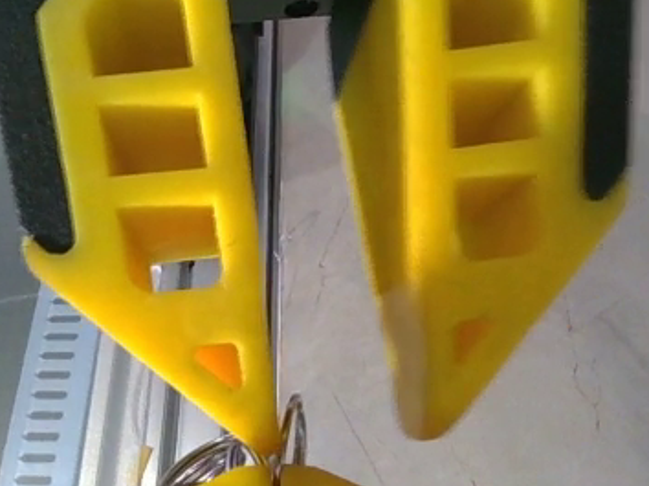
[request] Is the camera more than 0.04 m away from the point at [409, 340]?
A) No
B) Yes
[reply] B
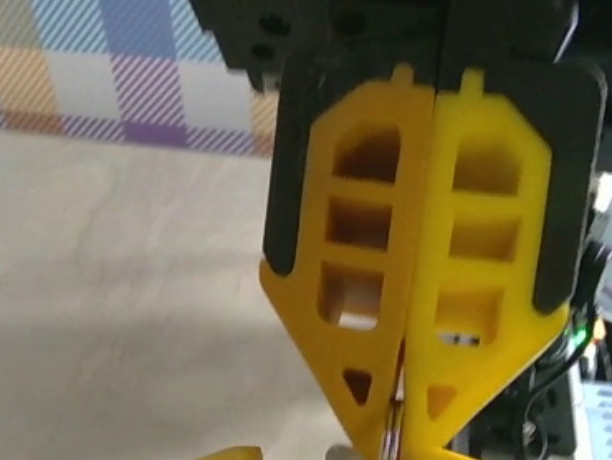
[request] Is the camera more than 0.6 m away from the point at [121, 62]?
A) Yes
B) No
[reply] A
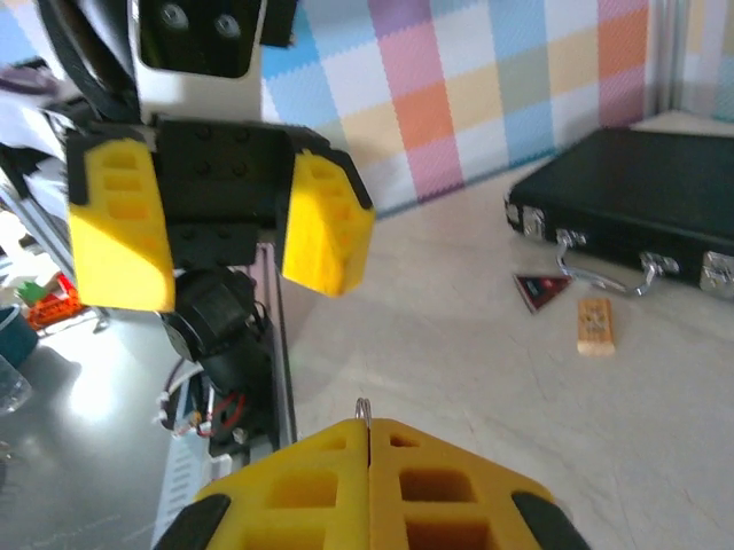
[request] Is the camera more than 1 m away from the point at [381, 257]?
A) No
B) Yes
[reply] A
